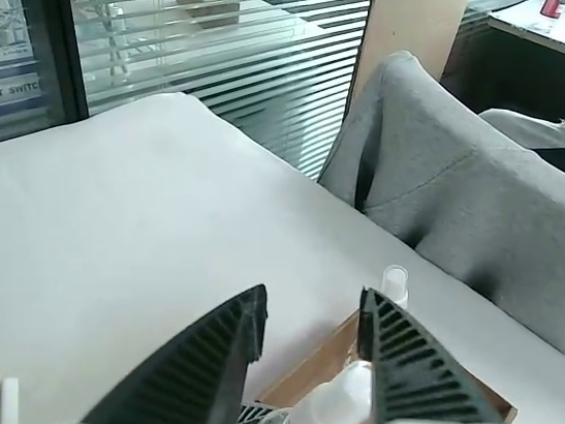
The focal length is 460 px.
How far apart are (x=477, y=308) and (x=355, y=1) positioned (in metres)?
0.92

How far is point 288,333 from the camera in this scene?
1.497 feet

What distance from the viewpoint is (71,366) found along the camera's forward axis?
15.78 inches

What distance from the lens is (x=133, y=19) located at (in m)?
0.79

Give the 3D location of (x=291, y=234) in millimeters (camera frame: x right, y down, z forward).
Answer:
(12, 28, 577)

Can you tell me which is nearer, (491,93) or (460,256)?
(460,256)

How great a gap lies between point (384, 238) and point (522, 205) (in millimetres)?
175

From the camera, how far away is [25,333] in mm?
419

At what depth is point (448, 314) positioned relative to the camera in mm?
525

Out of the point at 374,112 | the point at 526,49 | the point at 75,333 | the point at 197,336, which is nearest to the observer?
the point at 197,336

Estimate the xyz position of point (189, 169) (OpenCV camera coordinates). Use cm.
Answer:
(-12.6, -5.8, 63.9)

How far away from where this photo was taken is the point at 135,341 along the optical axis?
426mm

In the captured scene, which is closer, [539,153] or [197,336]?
[197,336]

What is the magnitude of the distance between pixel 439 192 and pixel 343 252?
5.38 inches

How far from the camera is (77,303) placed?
17.66 inches

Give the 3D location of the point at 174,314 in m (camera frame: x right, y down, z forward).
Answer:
(-0.104, 0.099, 0.451)

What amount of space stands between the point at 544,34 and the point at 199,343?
6.353 feet

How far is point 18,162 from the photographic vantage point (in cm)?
59.5

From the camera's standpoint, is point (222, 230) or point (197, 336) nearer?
point (197, 336)

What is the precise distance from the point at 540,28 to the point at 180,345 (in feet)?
6.57

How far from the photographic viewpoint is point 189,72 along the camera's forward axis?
3.045 feet

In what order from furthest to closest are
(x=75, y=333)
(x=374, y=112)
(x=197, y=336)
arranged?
(x=374, y=112) → (x=75, y=333) → (x=197, y=336)

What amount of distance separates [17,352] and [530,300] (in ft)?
1.73
